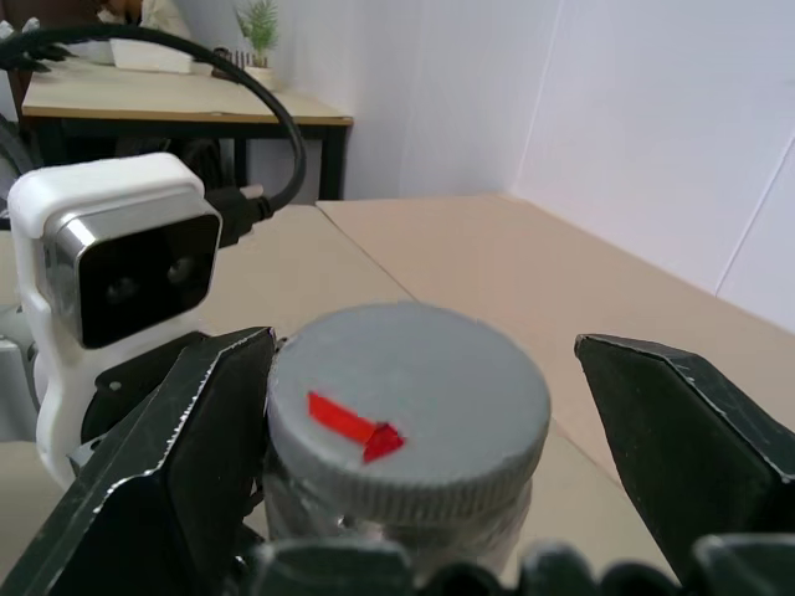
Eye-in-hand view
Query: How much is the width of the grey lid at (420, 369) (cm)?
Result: Around 4.5 cm.
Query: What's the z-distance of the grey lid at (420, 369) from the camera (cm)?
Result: Around 8.1 cm.
